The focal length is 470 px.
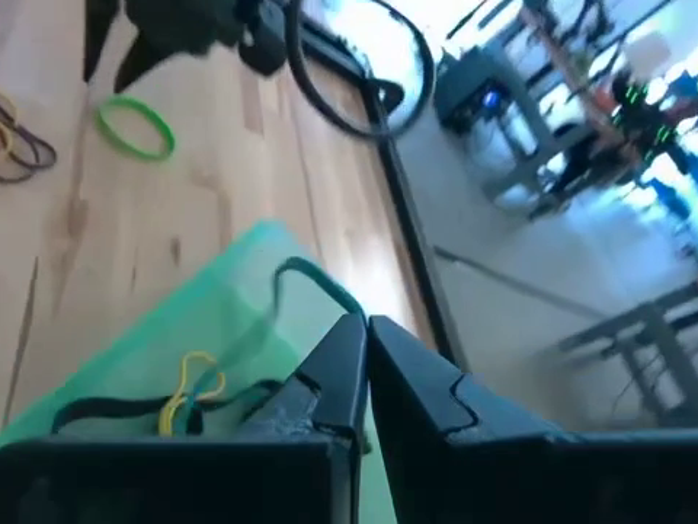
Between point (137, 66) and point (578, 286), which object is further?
point (578, 286)

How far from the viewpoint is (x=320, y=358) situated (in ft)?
0.267

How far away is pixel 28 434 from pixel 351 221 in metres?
0.344

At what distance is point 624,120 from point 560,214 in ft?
2.826

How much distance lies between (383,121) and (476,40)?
3566mm

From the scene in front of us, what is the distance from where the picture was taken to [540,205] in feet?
12.220

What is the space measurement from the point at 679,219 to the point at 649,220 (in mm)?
195

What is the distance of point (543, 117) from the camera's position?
3.329 m

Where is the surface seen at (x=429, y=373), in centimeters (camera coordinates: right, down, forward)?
(1.3, 1.8, 7.7)

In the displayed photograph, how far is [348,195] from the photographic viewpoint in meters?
0.522

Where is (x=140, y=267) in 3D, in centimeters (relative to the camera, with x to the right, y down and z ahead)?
(-13.7, 0.3, 30.5)

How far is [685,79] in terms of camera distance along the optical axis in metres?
3.345

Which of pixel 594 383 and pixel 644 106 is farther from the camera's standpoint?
pixel 644 106

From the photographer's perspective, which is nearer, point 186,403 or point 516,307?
point 186,403

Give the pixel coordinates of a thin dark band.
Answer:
(310, 277)

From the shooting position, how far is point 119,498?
0.110 ft

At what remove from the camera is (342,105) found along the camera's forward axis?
626 millimetres

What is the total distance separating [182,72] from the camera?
435mm
